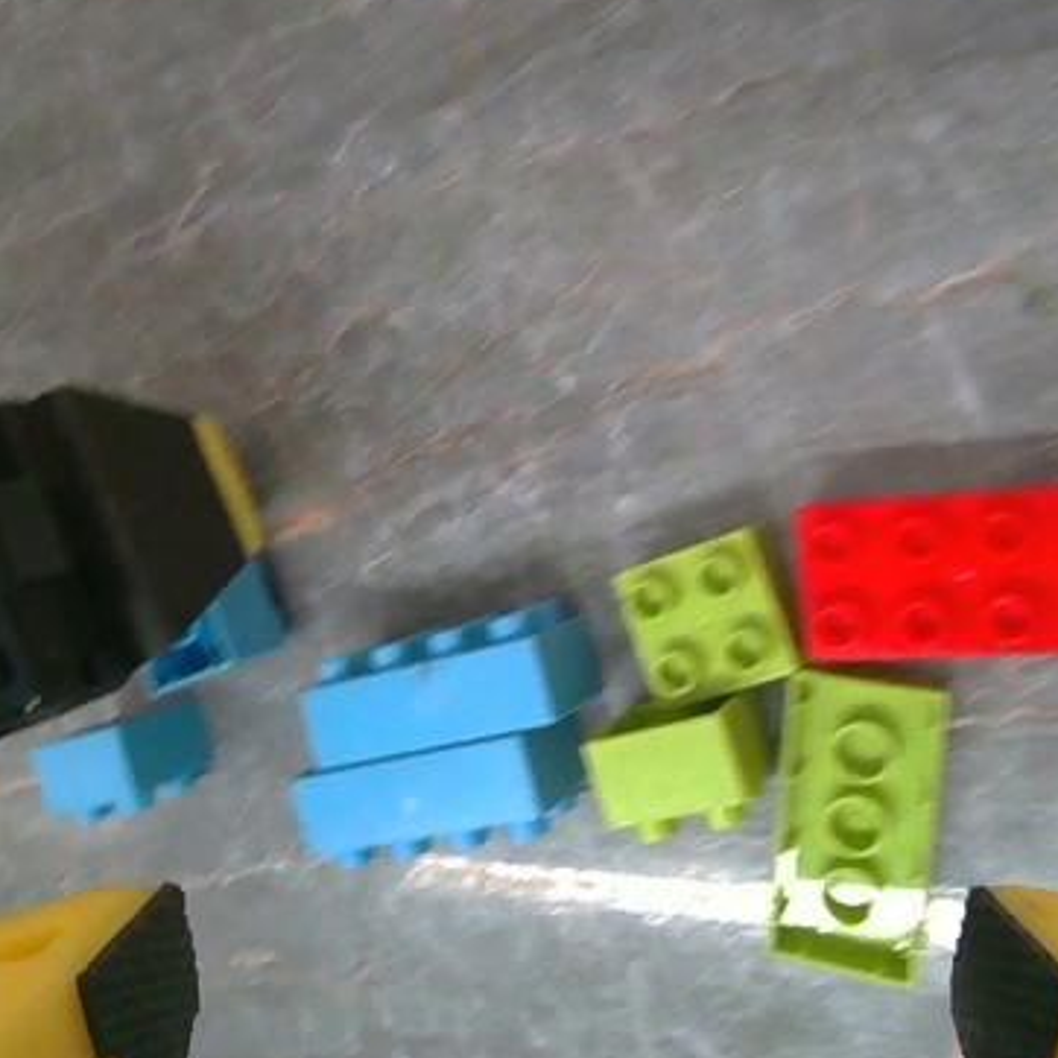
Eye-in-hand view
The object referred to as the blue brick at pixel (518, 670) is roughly 70 mm long.
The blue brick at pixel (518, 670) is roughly 25 mm across.
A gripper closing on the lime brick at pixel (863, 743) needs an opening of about 33 mm.
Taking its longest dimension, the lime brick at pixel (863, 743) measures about 64 mm.
